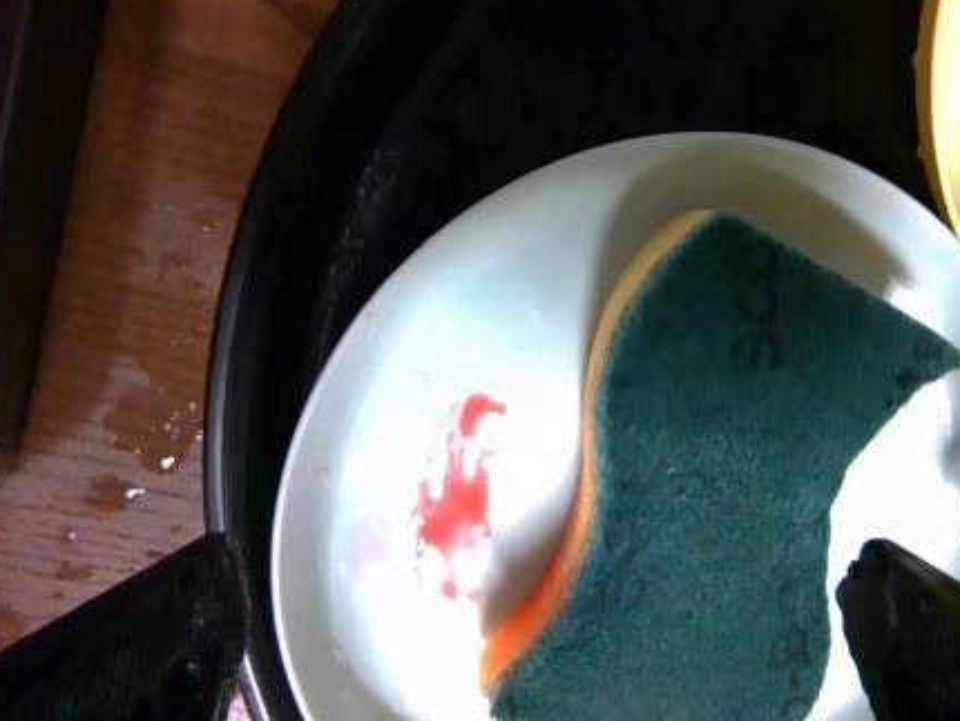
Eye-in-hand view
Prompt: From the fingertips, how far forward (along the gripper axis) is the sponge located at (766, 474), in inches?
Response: 2.0 in or so.

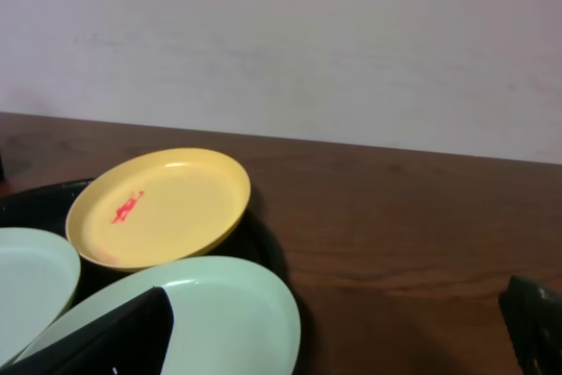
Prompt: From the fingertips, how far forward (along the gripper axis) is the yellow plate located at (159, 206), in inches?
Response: 10.1 in or so.

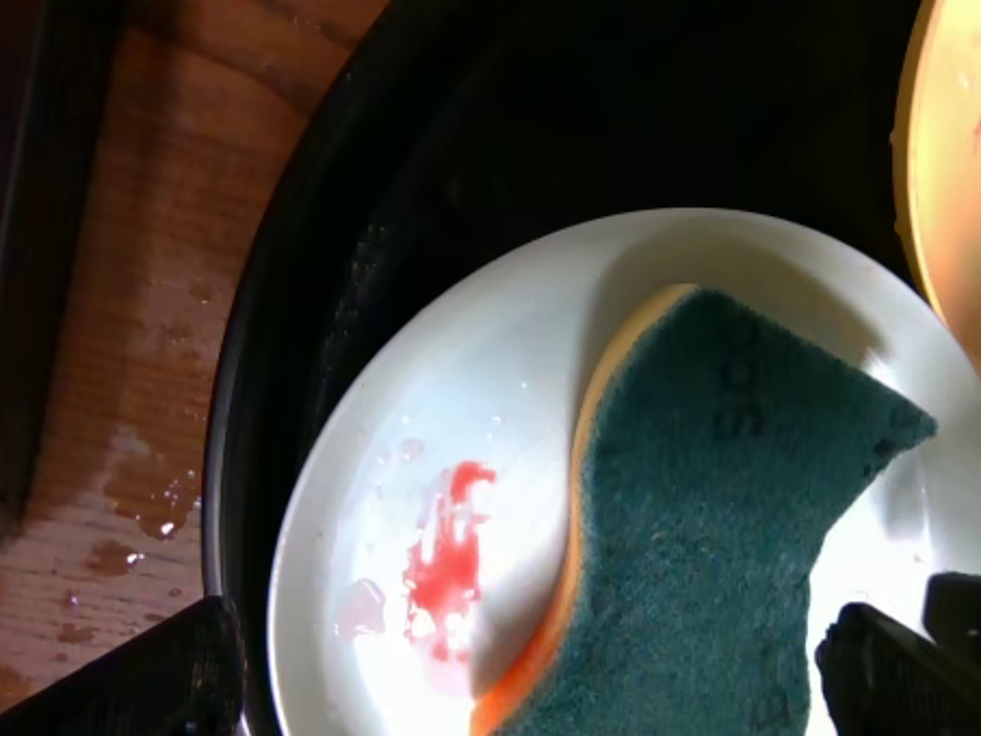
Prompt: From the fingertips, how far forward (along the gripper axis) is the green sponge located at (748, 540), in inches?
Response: 2.0 in or so.

